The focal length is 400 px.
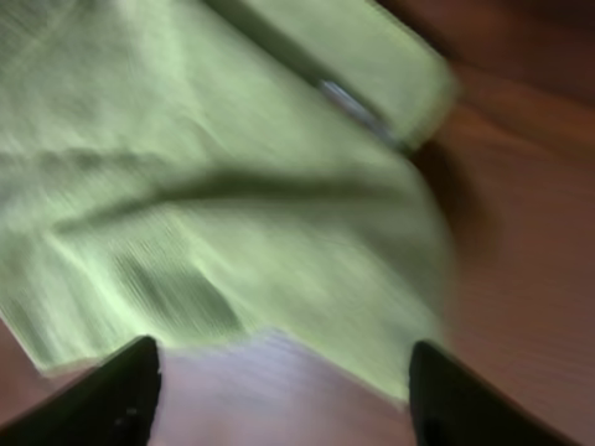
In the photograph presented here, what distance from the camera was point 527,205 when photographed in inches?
7.26

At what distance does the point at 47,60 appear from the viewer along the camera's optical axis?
207mm

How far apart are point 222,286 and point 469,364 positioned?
0.134 meters

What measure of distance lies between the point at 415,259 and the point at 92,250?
17.1 cm

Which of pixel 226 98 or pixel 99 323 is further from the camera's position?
pixel 99 323

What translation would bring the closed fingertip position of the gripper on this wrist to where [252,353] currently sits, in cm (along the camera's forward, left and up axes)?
(14.3, 2.3, -4.3)

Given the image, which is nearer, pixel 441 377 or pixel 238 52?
pixel 441 377

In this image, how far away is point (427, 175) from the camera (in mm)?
189

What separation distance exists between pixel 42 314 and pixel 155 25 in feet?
0.656

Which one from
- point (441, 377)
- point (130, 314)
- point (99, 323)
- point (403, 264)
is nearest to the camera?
point (441, 377)

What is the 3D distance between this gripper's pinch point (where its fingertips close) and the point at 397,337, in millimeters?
83

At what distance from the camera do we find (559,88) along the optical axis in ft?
0.555

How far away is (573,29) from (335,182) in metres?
0.112

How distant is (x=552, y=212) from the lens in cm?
18.3

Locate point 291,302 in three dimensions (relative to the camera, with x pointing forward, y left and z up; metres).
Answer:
(0.174, 0.003, -0.034)

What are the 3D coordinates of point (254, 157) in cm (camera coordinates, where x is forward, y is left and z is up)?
(18.3, 2.0, 3.0)

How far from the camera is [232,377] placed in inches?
9.66

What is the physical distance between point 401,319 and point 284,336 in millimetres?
88

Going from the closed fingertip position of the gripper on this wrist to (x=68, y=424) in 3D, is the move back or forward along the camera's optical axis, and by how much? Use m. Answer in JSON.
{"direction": "back", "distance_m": 0.039}

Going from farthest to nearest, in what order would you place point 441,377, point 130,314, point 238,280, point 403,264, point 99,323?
point 99,323 → point 130,314 → point 238,280 → point 403,264 → point 441,377

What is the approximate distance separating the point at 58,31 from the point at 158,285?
0.468 feet

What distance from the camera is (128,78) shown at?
19.8 cm

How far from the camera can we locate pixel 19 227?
23.4 cm

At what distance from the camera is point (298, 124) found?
0.174 meters

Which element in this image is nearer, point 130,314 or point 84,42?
point 84,42

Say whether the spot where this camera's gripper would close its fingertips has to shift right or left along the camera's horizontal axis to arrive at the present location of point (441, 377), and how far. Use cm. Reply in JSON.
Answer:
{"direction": "right", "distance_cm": 3.1}

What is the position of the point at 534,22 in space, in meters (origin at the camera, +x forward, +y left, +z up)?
(0.165, -0.096, 0.081)
